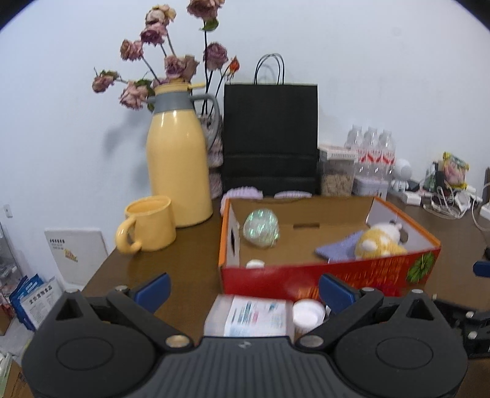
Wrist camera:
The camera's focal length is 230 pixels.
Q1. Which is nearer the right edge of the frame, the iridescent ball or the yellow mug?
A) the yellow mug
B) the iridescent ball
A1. B)

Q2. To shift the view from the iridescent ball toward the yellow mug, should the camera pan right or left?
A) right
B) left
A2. B)

